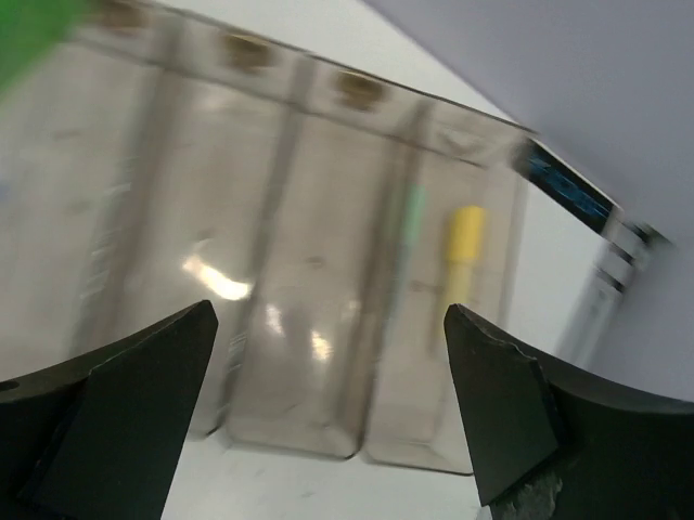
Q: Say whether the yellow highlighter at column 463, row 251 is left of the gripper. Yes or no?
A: No
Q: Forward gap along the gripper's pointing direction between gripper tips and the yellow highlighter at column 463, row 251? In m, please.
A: 0.132 metres
